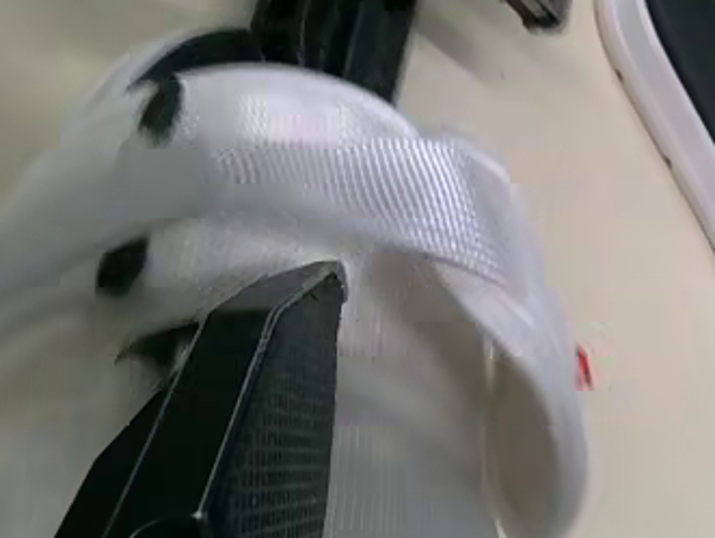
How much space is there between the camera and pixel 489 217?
10.8 centimetres

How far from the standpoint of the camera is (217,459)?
6.5 cm

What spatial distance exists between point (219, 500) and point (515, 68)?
0.757 ft

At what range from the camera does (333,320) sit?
0.325ft

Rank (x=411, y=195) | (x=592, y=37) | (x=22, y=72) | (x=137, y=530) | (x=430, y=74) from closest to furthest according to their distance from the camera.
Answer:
(x=137, y=530), (x=411, y=195), (x=22, y=72), (x=430, y=74), (x=592, y=37)

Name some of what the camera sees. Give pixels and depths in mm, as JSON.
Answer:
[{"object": "white strap", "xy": [372, 184], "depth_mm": 106}]

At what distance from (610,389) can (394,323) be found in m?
0.160

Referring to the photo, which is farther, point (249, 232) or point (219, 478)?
point (249, 232)

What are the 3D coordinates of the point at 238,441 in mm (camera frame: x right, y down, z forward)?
(-9, 13, 67)

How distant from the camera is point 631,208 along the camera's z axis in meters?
0.303

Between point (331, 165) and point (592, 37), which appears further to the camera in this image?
point (592, 37)

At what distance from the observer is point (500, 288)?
107mm

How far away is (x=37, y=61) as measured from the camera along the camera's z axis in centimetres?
16.0

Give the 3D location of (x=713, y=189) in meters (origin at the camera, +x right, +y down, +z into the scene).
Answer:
(0.146, -0.033, 0.329)

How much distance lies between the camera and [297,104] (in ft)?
0.371

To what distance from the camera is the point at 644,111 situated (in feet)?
1.060

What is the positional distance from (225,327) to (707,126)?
29.2 centimetres

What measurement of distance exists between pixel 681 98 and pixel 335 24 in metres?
0.197
